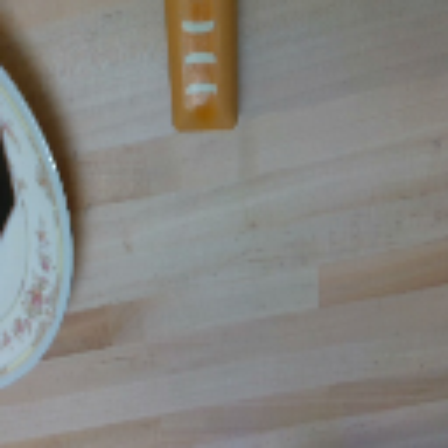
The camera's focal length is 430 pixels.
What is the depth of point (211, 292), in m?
0.394
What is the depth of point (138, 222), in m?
0.367
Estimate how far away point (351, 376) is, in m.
0.432
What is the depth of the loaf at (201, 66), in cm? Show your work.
Real size ≈ 4.6 cm
Edges: (169, 66), (236, 66)
Size in pixels = 236 - 169 = 67 px
Depth = focal length × real size / size in pixels = 430 × 4.6 / 67 = 29.5 cm
